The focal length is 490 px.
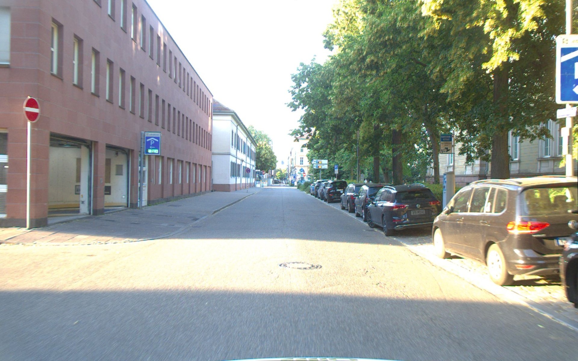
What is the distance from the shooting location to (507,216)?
24.8ft

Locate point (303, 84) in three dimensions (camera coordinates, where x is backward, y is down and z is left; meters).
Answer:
(-31.89, -5.80, -0.65)

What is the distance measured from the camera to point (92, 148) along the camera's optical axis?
56.0ft

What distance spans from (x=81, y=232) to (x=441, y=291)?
951 centimetres

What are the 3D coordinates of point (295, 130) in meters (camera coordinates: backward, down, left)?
(-35.61, -3.29, -0.15)

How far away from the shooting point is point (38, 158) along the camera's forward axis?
12.7 meters

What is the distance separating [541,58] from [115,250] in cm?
1389

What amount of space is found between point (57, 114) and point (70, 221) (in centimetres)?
316

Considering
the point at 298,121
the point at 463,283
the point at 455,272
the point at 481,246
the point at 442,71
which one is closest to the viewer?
the point at 463,283

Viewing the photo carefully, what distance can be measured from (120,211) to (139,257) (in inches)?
436

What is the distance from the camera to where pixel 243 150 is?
7057cm

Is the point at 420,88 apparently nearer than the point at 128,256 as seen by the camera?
No

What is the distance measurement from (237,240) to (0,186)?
6.43 m

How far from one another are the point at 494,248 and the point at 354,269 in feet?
7.73

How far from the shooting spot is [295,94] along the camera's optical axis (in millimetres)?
32916

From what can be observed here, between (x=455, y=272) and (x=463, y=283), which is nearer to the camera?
(x=463, y=283)

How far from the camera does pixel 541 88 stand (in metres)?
14.3

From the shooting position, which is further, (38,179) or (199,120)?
(199,120)

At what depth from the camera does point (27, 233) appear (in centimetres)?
1214

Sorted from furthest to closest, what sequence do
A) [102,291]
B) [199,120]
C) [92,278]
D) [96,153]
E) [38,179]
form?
1. [199,120]
2. [96,153]
3. [38,179]
4. [92,278]
5. [102,291]

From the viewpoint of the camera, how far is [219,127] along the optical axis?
53383 millimetres

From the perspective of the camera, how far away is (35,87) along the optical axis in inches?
493

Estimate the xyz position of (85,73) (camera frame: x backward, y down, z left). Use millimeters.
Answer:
(-15758, -3206, 6759)
